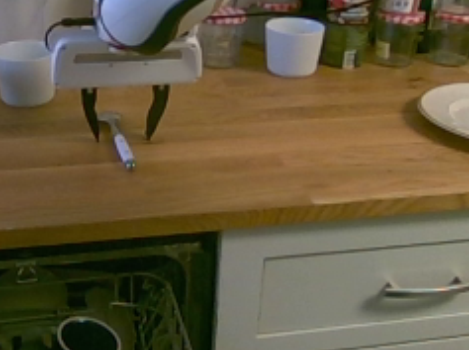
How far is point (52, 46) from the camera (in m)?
1.020
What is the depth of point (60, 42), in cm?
100.4
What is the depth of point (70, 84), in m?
1.042
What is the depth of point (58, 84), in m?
1.040
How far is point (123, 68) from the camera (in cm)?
103.5
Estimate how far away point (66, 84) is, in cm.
104.1
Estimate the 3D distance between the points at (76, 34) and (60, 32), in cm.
2.0
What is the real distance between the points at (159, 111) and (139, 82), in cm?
6.3
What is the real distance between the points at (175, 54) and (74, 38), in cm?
13.4
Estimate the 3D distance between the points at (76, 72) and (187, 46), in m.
0.147
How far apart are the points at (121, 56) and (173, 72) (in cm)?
7.3
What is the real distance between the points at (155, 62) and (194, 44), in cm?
5.7
